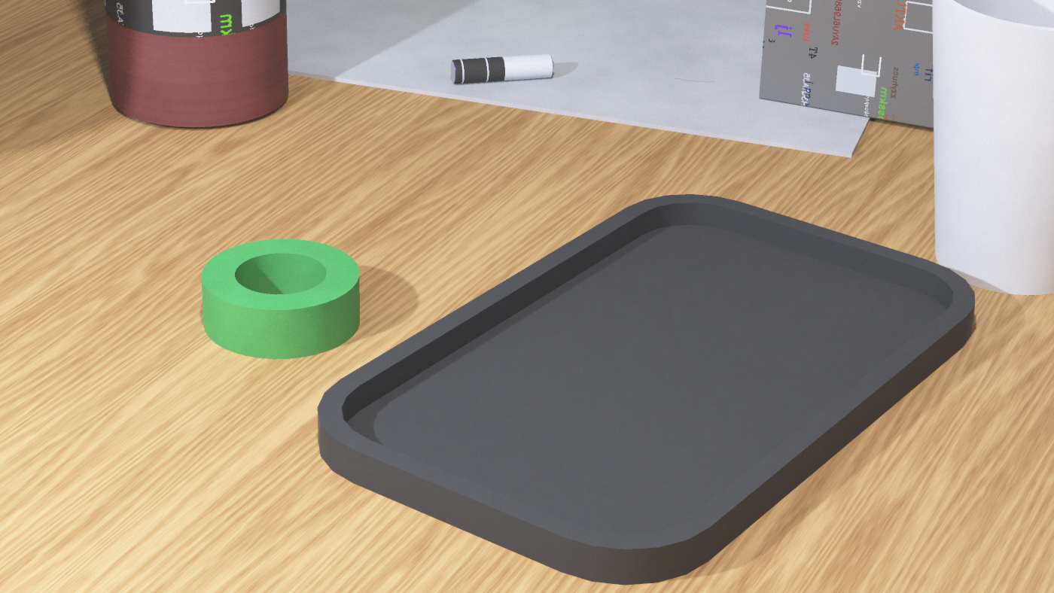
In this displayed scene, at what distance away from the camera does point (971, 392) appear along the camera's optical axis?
778mm

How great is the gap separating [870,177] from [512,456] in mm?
270

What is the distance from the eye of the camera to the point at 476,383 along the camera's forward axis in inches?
30.27

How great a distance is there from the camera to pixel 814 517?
706 millimetres

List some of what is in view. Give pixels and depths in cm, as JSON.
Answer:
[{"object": "battery", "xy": [501, 68], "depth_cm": 100.3}]

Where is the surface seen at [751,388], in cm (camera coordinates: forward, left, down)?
(77.0, -7.5, 3.1)

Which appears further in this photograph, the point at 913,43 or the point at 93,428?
the point at 913,43

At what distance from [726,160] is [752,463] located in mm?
242

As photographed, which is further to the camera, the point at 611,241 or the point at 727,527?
the point at 611,241

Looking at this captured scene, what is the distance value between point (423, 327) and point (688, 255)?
11.2cm

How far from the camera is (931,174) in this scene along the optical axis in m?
0.94

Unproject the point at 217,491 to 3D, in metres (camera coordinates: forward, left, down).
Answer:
(0.711, 0.096, 0.061)

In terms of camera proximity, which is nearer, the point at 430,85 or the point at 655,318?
the point at 655,318

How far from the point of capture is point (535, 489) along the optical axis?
0.71 meters

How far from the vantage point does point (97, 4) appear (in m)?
1.09

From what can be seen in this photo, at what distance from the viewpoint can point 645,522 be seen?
696 millimetres

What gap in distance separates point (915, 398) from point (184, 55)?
346mm

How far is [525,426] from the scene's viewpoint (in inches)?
29.32
